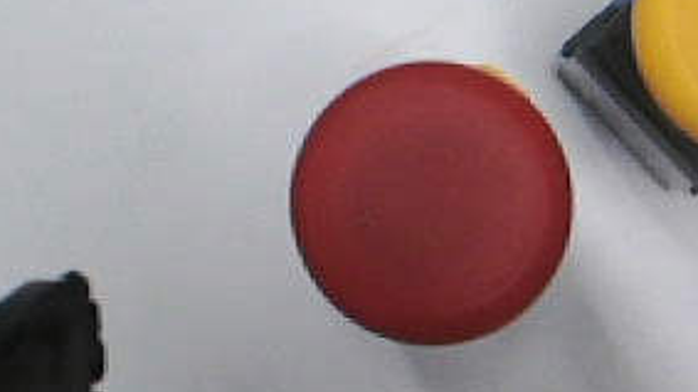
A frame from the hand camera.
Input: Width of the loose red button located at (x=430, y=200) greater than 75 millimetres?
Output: no
